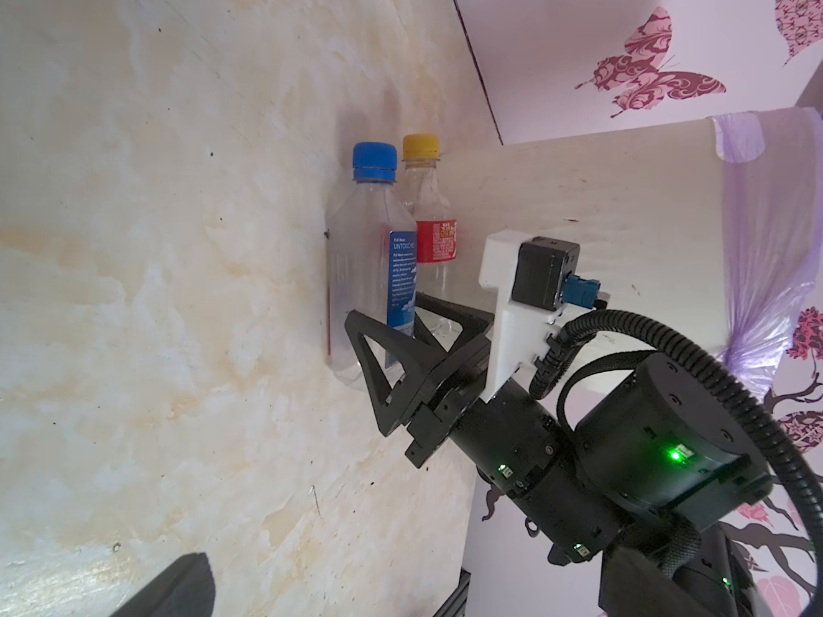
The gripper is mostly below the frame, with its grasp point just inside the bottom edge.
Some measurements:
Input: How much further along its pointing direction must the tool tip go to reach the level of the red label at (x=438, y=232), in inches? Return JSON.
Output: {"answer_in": 11.0}
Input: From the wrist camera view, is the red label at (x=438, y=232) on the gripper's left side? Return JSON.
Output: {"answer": false}
